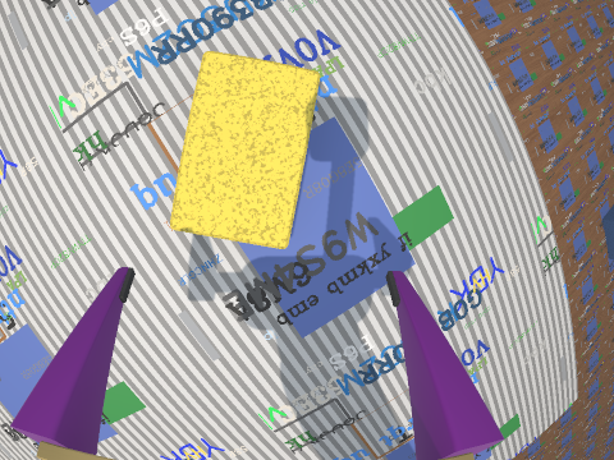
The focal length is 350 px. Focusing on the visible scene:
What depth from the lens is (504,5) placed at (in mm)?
1030

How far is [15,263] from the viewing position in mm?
203

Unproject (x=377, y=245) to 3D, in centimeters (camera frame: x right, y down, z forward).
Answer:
(5.2, 1.2, 25.2)

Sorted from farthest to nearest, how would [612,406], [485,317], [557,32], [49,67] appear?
[612,406]
[557,32]
[485,317]
[49,67]

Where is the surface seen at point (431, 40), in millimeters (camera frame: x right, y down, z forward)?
(103, -149, 238)

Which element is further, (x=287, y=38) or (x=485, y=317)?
(x=485, y=317)

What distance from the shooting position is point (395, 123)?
0.24 m

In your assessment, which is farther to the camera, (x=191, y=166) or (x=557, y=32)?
(x=557, y=32)

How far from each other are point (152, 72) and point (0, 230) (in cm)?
17.4

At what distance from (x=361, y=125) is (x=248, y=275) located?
132 mm

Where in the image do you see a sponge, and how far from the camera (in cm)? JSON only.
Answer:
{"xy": [244, 150], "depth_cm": 19.9}

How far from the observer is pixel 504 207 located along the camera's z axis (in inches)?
10.61

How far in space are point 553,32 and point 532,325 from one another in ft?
4.92

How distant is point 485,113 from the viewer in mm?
255

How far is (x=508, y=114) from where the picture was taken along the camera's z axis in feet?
0.85

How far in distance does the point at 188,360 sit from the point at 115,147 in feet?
0.54

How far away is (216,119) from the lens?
0.19m

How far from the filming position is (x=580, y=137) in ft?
3.84
